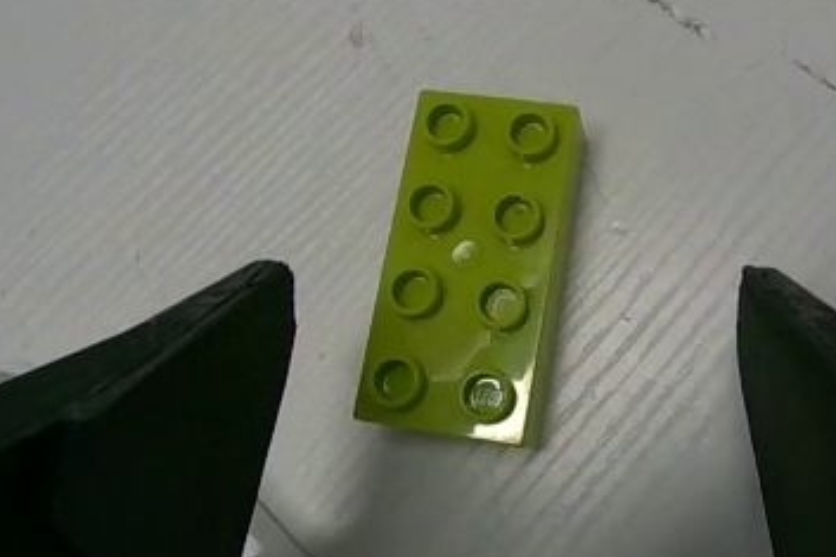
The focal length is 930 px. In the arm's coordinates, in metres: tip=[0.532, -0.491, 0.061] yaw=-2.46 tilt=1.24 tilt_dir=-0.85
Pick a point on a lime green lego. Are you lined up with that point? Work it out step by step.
Lime green lego: at (474, 266)
Where the gripper would land, going straight down: (524, 309)
Error right in the picture ≈ -0.009 m
Error up in the picture ≈ 0.008 m
Picture right, in the arm's axes = (cos(yaw), sin(yaw)) = (cos(-2.46), sin(-2.46)) = (-0.777, -0.630)
Picture up, in the arm's axes = (-sin(yaw), cos(yaw)) = (0.630, -0.777)
Move = error right × picture right + error up × picture up = -0.009 × (-0.777, -0.630) + 0.008 × (0.630, -0.777) = (0.012, -0.001) m
New position = tip + move = (0.532, -0.491) + (0.012, -0.001) = (0.544, -0.492) m
Distance to move = √(0.012² + (-0.001)²) = 0.012 m
Lined up (within 0.02 m)? 0.012 < 0.02, so yes
